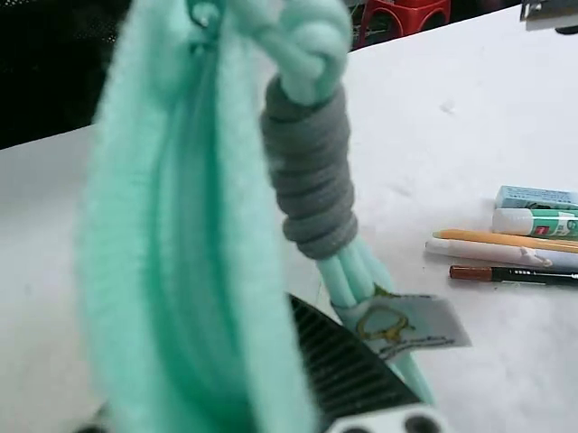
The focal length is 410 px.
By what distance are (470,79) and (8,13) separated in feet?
1.620

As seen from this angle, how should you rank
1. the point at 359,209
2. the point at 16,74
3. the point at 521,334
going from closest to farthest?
the point at 521,334
the point at 359,209
the point at 16,74

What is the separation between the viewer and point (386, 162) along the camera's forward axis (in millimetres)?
372

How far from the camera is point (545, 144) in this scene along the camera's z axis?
14.64 inches

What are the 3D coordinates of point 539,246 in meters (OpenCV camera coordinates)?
(0.170, 0.020, 0.279)

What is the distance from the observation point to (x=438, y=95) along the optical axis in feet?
1.452

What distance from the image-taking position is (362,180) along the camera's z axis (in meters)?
0.358

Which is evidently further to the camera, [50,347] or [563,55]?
[563,55]

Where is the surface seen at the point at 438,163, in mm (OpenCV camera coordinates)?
(134, -48, 366)

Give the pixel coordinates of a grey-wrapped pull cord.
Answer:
(312,172)

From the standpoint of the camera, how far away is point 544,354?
9.34 inches

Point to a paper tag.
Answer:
(397, 326)

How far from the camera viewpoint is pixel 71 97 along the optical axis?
506 millimetres

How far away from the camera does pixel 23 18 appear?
420 millimetres

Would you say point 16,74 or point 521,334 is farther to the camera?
point 16,74

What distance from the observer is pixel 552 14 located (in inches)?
6.58

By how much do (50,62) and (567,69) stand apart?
23.16 inches

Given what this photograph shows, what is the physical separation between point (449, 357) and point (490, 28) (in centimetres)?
48.3

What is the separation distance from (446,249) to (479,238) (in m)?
0.024
